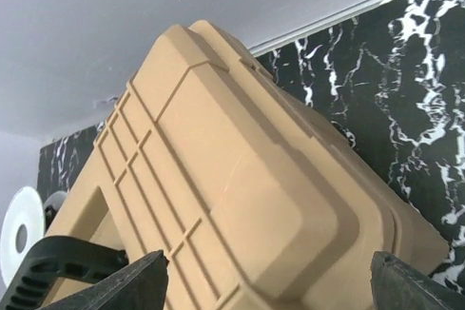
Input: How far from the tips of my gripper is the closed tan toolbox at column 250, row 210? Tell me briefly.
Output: 6.4 cm away.
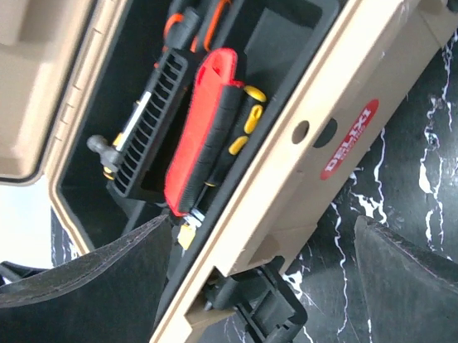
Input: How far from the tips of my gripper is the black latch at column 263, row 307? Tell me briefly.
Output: 13.8 cm away.
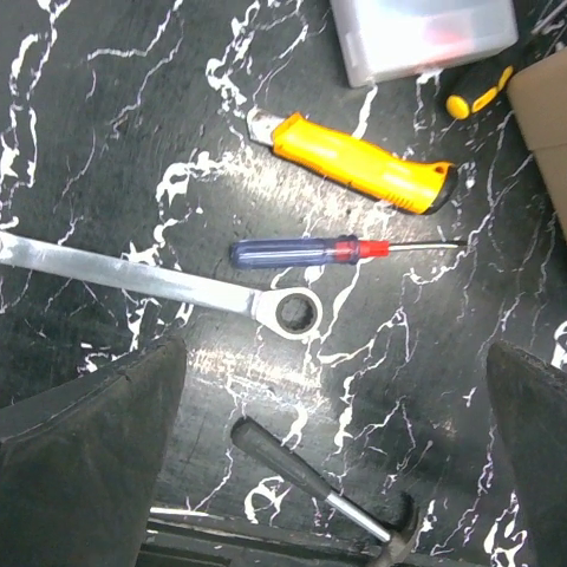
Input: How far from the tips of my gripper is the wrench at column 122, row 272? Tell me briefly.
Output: 20.8 cm away.
